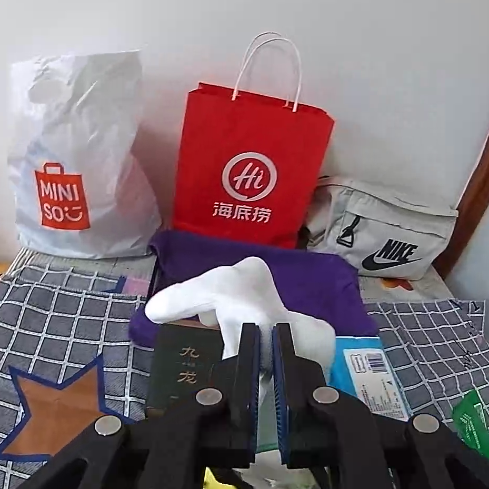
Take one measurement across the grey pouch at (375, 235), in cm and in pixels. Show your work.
True size ≈ 17.7 cm
Endpoints: (363, 275), (390, 189)
Size in the image = √((390 − 363)² + (275 − 189)²) = 90 px
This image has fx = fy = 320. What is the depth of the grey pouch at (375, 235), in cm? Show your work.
Distance from the camera = focal length × true size / size in the image = 320 × 17.7 / 90 = 62.9 cm
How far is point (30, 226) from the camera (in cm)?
41.9
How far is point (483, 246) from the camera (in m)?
0.71
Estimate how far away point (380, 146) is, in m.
0.63
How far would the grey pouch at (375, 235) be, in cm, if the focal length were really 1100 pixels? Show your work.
Distance from the camera = focal length × true size / size in the image = 1100 × 17.7 / 90 = 216.3 cm
